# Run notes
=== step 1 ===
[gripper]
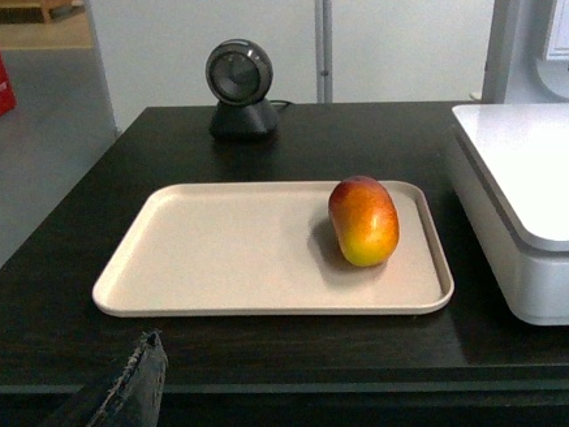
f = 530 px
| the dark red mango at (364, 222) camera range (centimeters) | 45.1 |
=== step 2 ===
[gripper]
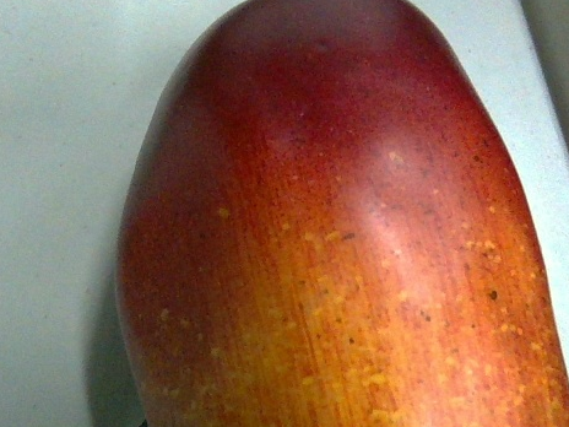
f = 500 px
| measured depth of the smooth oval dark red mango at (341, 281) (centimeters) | 5.5 |
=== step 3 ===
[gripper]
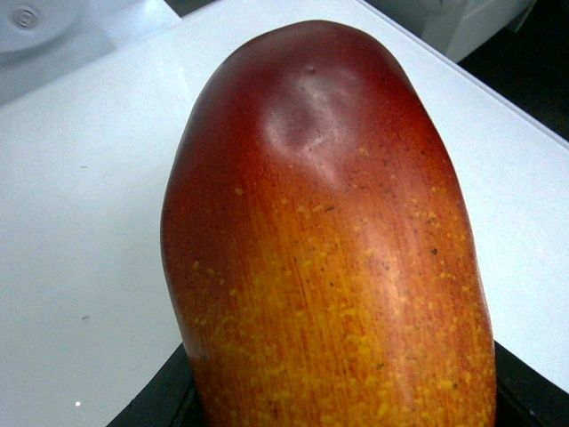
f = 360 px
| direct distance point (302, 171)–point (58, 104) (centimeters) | 20.4 |
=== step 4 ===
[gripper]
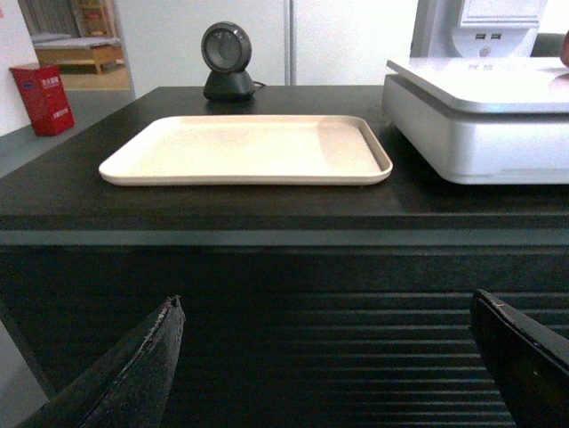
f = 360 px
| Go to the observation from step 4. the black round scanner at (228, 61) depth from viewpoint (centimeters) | 66.1 |
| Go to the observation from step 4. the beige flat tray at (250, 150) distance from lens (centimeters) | 45.3 |
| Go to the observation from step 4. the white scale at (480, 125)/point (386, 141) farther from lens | point (386, 141) |
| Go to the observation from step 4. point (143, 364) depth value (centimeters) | 7.7 |
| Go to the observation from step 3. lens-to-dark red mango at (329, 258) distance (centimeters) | 5.7 |
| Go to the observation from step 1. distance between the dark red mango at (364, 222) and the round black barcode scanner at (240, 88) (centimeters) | 36.3 |
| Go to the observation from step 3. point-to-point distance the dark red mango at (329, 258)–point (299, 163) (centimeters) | 1.7 |
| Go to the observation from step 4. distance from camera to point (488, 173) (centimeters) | 31.1 |
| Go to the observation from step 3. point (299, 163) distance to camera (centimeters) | 6.0 |
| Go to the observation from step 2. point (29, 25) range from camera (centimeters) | 12.9 |
